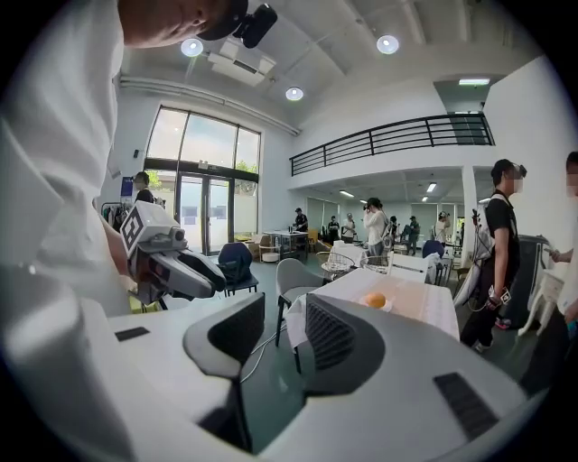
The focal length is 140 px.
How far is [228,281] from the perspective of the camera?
1.361m

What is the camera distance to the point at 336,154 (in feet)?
12.592

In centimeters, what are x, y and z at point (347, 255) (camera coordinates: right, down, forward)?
(97.5, 48.7, 214.3)

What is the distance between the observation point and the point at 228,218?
411.3 centimetres

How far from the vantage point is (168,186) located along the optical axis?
296.4cm

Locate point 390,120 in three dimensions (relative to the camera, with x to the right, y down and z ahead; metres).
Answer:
(2.649, -2.771, 2.496)

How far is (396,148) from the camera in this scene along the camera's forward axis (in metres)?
2.553

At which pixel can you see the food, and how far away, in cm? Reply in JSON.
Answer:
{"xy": [377, 300], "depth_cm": 48.5}

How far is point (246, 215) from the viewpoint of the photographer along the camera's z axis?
177.41 inches

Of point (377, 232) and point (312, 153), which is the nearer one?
point (377, 232)

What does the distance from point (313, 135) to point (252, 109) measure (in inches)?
91.04

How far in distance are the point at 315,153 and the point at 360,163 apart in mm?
1735

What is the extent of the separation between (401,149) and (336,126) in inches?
87.30

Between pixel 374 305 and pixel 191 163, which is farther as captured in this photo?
pixel 191 163

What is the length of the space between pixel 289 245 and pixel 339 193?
3578mm

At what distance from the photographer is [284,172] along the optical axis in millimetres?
5135

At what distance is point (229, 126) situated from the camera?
150.82 inches

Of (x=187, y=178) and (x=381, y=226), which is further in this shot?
(x=187, y=178)
